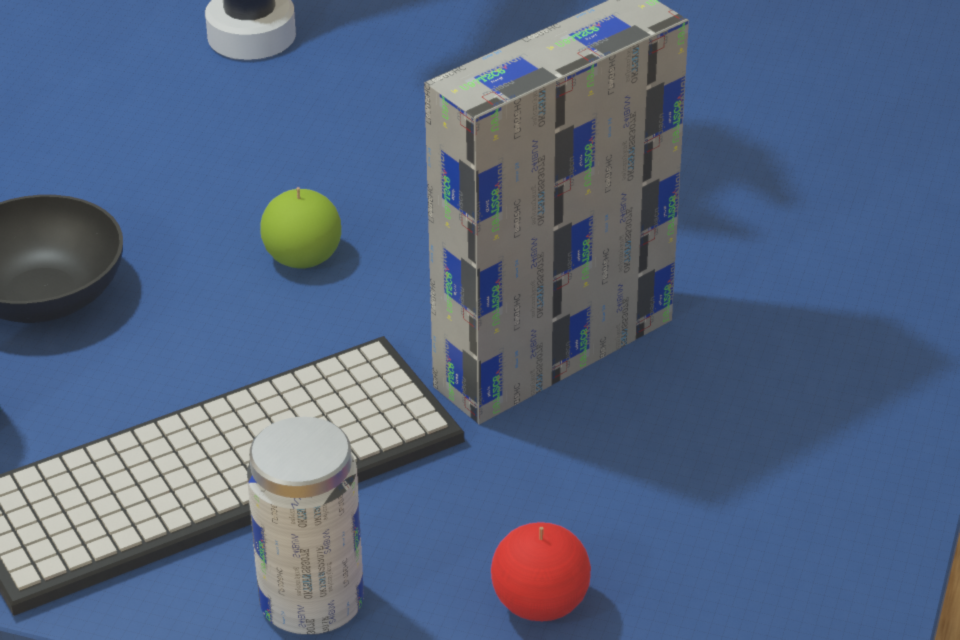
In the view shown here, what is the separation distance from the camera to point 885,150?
204.1 cm

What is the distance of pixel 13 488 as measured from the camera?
1.694 m

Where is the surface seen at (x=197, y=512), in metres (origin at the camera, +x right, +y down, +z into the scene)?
(-0.203, 0.138, 1.673)

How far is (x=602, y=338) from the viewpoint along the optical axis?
5.949 feet

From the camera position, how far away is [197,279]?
1908mm

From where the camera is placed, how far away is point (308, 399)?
1767 millimetres

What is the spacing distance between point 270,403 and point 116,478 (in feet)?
0.441

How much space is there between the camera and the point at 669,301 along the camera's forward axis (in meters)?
1.846

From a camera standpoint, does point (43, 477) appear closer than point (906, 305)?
Yes

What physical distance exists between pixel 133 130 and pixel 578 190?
538 mm

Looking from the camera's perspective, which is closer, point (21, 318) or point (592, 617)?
point (592, 617)

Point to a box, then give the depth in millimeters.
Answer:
(553, 201), 1689 millimeters

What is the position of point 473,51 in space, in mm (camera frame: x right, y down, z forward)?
(-6, -250, 2169)

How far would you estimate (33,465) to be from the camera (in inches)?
67.59

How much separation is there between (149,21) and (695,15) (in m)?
0.518

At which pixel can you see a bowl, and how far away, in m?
[54, 256], 1.924 m

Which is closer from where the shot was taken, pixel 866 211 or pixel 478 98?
pixel 478 98

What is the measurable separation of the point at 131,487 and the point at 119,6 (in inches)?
27.17

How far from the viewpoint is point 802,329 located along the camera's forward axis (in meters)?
1.852
